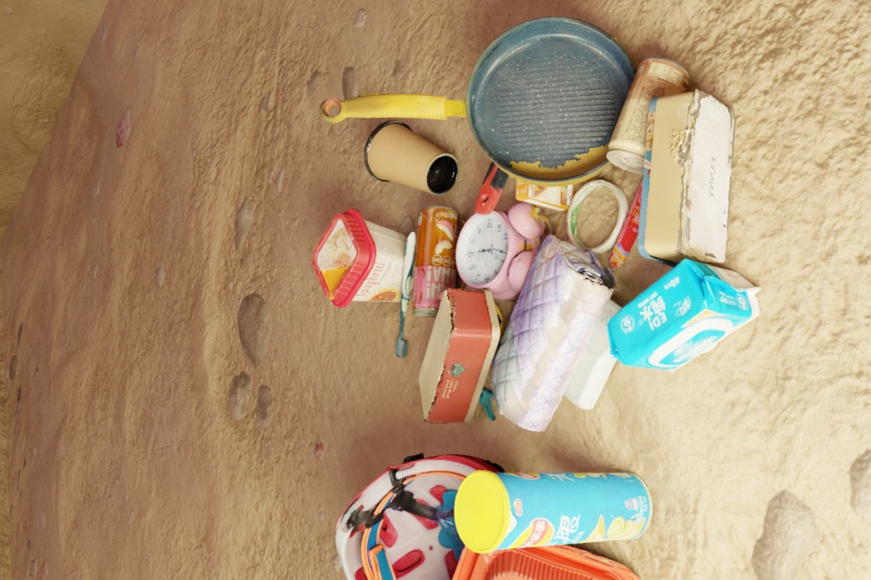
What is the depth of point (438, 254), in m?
1.139
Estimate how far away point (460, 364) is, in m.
1.008
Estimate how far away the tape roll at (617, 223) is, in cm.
99.4
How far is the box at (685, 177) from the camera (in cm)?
86.0
